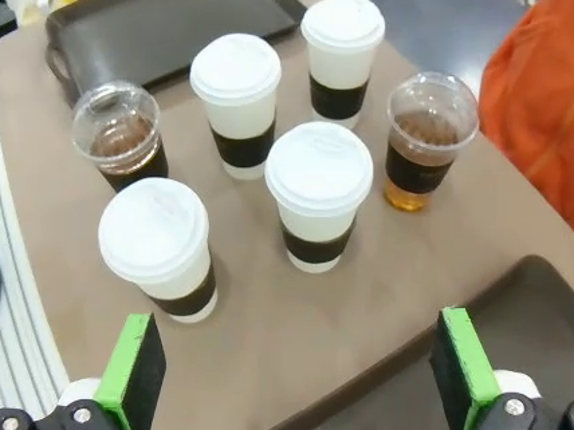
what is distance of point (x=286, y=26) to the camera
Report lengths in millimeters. Point (x=286, y=26) has a depth from the camera of 698 millimeters.
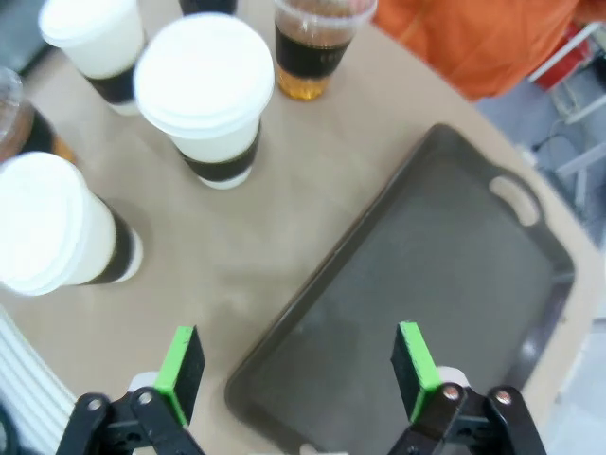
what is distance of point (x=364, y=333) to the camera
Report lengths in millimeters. Point (x=364, y=333) has a depth from the camera of 336 millimeters.
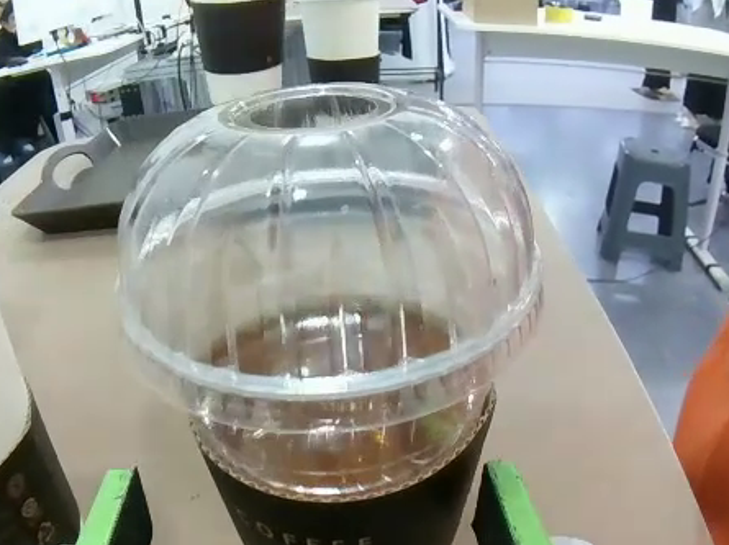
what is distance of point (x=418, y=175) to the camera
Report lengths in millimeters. Point (x=418, y=175) has a depth from the camera of 98 millimeters.
